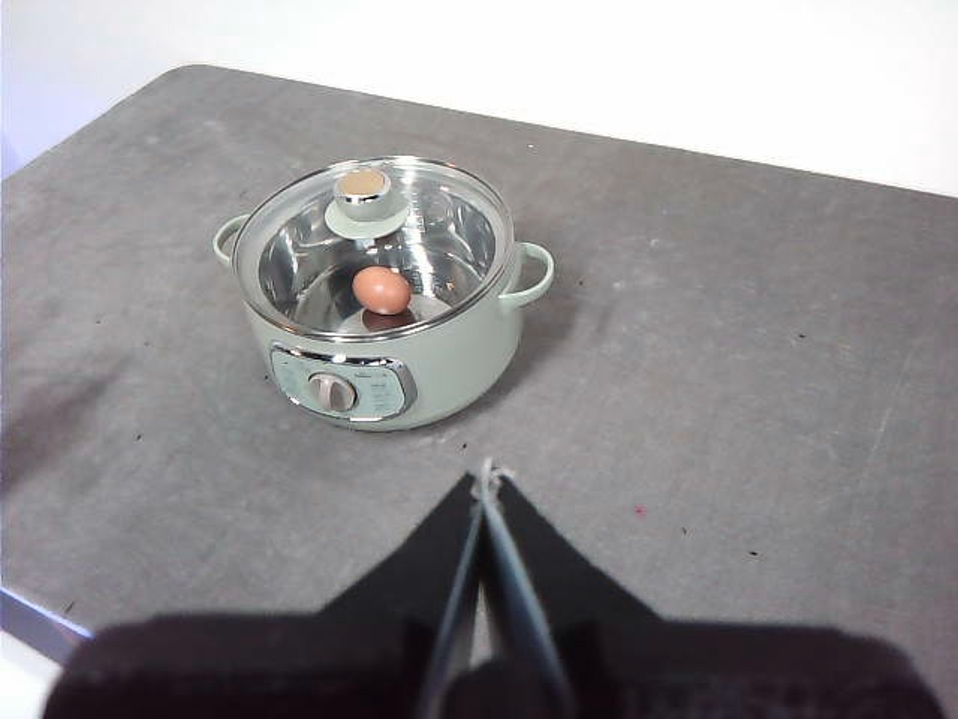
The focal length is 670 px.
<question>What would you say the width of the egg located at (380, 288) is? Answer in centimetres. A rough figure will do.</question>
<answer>5</answer>
